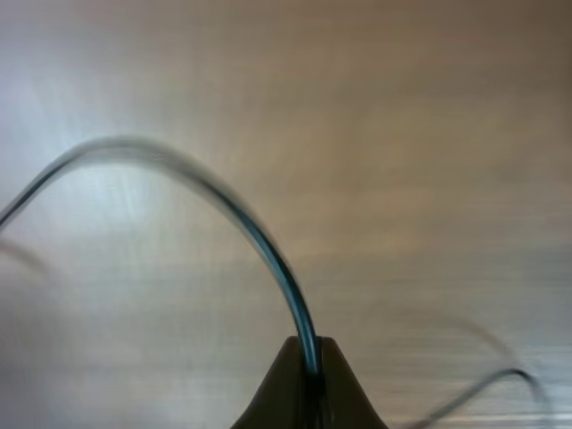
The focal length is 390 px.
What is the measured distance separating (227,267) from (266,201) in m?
0.055

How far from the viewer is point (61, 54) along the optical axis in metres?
0.287

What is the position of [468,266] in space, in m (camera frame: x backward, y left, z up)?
(-0.255, -0.125, -0.035)

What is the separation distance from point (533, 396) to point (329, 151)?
0.724ft

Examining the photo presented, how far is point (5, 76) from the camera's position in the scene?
295 mm

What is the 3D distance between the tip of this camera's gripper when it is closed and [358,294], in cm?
18.0

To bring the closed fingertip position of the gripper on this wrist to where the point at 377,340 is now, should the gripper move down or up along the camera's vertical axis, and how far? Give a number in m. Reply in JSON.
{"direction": "down", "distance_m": 0.054}

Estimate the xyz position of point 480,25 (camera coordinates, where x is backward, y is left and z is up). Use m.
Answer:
(-0.243, -0.128, 0.124)

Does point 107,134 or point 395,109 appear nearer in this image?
point 395,109

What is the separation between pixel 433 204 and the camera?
0.256m

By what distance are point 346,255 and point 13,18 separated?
0.294 metres

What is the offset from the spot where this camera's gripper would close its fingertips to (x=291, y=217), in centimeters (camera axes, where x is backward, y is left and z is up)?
(-17.6, 0.2, 3.3)

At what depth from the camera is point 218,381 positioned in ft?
0.945

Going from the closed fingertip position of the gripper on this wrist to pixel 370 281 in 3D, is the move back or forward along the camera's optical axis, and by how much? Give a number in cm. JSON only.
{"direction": "forward", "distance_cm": 17.1}

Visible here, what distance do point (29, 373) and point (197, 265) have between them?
0.162m

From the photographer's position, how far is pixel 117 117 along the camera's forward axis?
11.20 inches

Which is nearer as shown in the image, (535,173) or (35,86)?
(535,173)

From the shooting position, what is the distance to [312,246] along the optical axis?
0.887 feet

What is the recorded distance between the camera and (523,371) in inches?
10.03

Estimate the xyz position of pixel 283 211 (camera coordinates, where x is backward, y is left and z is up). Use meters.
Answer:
(-0.272, 0.002, 0.002)

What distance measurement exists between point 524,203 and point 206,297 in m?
0.230

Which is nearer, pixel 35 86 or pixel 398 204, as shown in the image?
pixel 398 204

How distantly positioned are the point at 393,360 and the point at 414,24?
230mm

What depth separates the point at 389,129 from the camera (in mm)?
257

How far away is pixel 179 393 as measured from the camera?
0.963 feet
